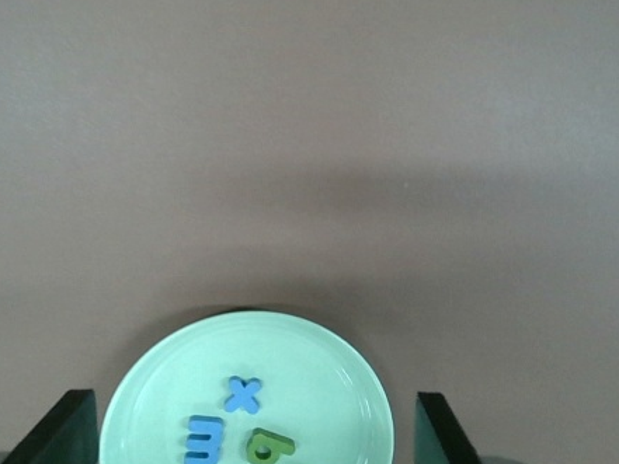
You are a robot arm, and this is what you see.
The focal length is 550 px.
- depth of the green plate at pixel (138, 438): 37.9 cm
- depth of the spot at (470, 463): 11.8 cm
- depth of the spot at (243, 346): 38.2 cm
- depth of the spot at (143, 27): 34.1 cm
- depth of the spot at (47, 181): 34.7 cm
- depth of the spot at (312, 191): 37.7 cm
